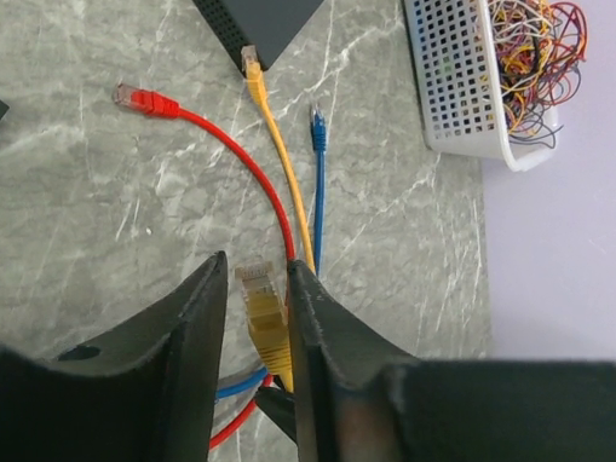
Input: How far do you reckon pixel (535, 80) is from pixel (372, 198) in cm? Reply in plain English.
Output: 24.3 centimeters
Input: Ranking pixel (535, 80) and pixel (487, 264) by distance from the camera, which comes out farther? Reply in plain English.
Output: That would be pixel (487, 264).
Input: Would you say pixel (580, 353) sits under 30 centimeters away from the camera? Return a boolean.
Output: false
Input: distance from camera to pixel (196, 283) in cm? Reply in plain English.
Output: That's 11.7 centimeters.
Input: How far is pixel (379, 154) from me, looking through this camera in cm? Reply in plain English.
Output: It's about 50.7 centimeters away.
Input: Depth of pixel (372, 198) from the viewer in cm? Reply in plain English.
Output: Estimated at 49.2 centimeters.
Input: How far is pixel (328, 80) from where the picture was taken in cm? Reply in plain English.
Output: About 44.2 centimeters.
